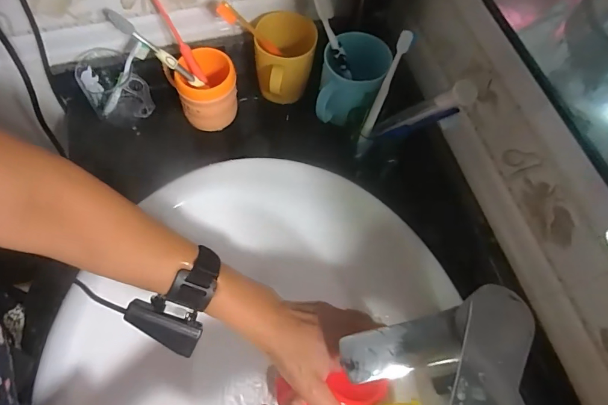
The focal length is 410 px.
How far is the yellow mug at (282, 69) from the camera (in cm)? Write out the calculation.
Opposite edges: (285, 11), (285, 104)
Actual size ≈ 13.0 cm
Apparent size = 104 − 11 = 93 px
Distance from the camera = focal length × actual size / apparent size = 410 × 13.0 / 93 = 57.3 cm
